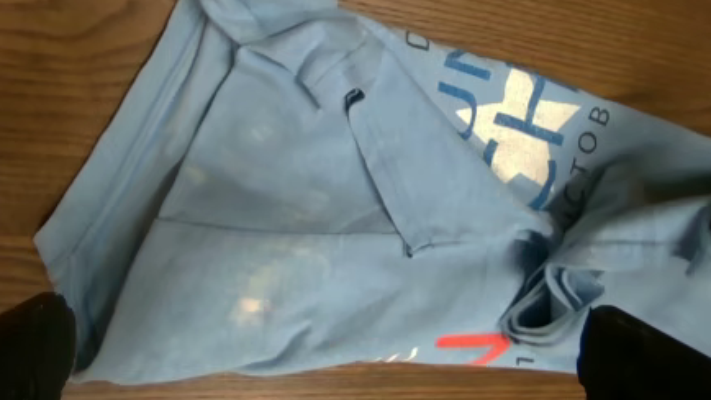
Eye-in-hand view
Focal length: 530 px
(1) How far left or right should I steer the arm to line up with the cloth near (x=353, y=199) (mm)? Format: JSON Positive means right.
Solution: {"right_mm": 12}
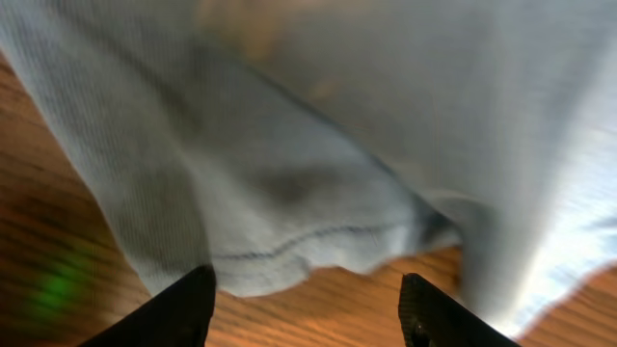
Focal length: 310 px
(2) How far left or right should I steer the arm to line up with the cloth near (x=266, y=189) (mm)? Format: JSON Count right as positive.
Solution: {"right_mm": -10}
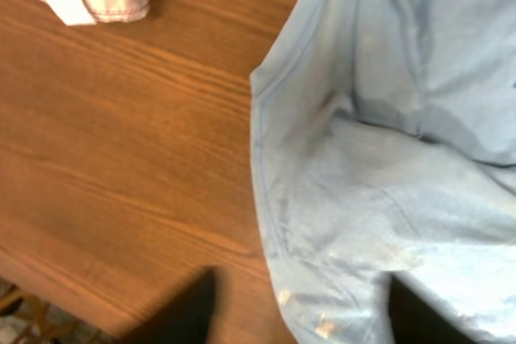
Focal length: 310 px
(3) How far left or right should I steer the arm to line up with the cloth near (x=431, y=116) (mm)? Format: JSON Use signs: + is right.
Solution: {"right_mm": 91}
